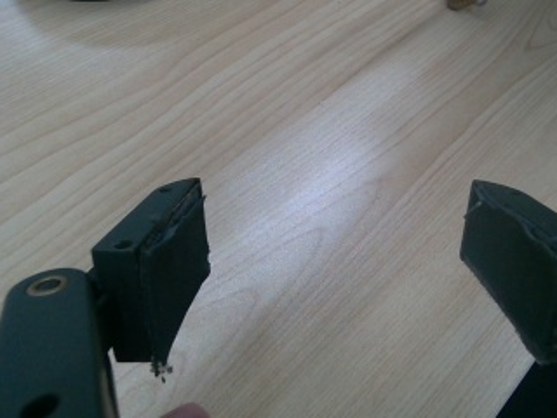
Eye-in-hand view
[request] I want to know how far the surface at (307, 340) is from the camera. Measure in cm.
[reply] 15.2 cm.
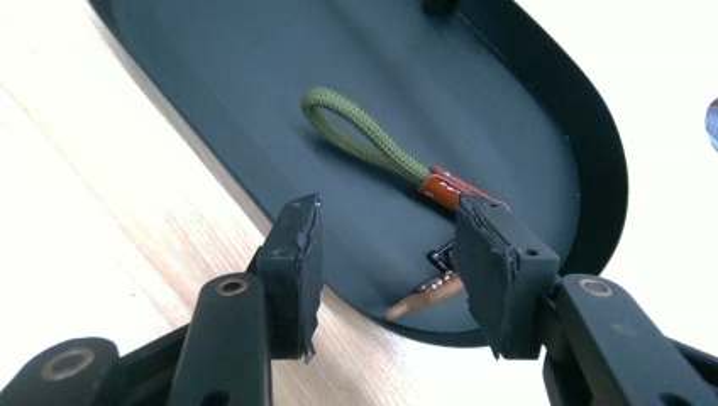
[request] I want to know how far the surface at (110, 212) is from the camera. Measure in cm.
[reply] 16.8 cm.
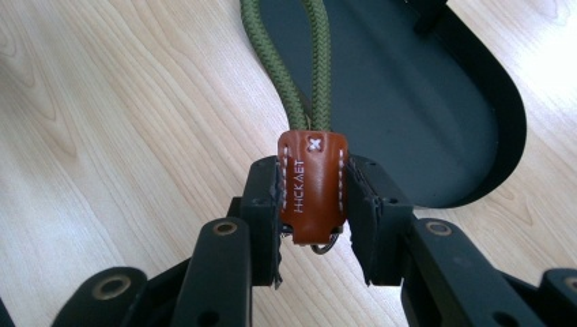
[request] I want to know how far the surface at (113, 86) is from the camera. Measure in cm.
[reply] 26.7 cm.
